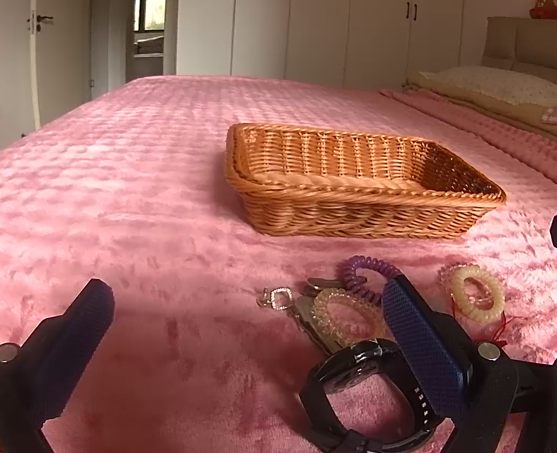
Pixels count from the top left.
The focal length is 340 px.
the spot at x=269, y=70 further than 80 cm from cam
yes
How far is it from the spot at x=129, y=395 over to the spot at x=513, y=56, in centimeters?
around 210.8 cm
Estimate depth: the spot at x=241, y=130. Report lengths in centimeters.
around 39.1 cm
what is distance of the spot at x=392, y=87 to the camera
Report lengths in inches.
around 86.2 in
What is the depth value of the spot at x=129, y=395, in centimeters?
around 14.8 cm
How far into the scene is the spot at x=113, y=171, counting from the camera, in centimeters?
around 38.3 cm
